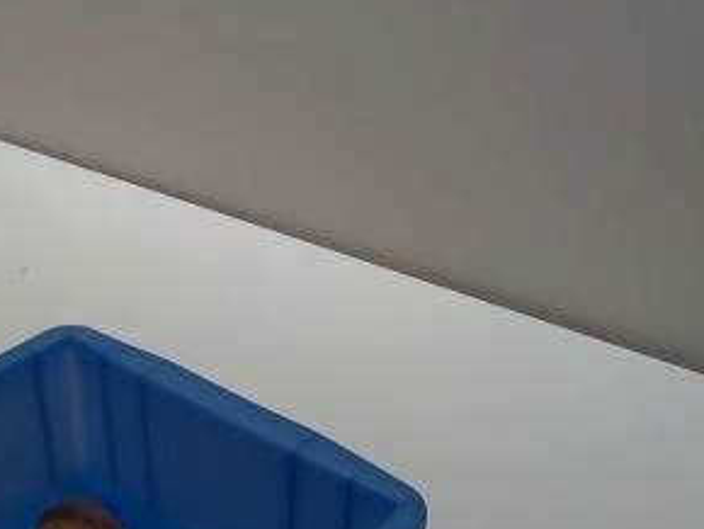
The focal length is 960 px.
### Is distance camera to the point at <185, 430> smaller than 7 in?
Nope

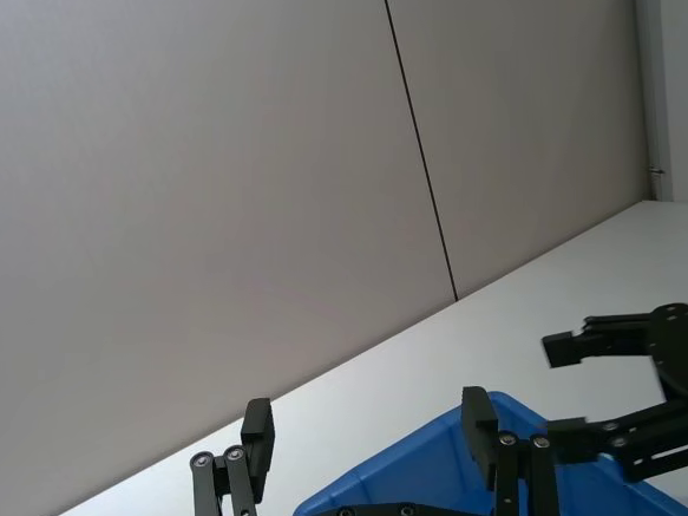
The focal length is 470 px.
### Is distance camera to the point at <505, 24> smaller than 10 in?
Nope

